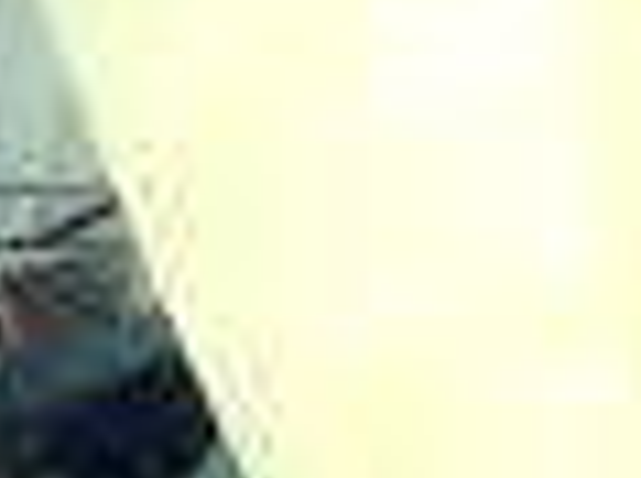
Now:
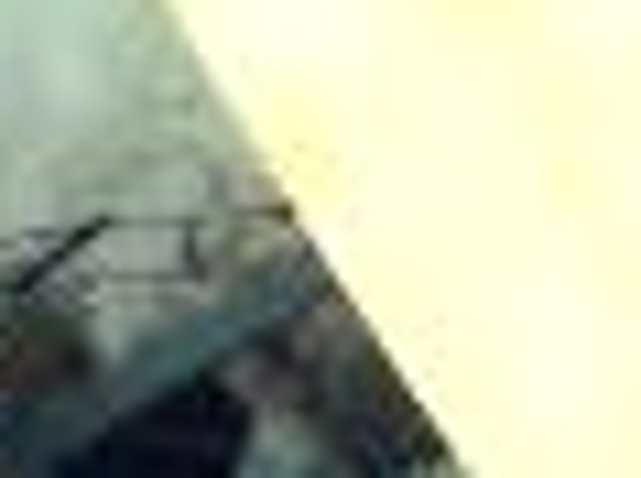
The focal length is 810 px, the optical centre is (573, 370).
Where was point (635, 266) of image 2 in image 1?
[362, 229]
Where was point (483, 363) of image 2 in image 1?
[246, 352]
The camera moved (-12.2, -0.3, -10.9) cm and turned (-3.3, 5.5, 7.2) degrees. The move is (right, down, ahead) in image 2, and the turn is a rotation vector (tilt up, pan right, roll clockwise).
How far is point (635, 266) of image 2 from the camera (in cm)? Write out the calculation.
Match in image 1: (362, 229)
Lens distortion: small
Without the rotation = (362, 229) rotated by (3.3, -5.5, -7.2) degrees = (254, 209)
Shift in x = 254 - 635 = -381 px
Pixels from centre = 254 - 573 = -319 px
Depth = (focal length · move right - pixels from centre · move ahead) / shift = (810 · (-12.2) - (-319) · (-10.9)) / (-381) = (-9882 - 3477.1) / (-381) = -13359.1 / (-381) = 35.1 cm
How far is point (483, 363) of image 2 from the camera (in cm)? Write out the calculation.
Match in image 1: (246, 352)
Lens distortion: too large to triangulate
Estimated depth ≈ 42.1 cm
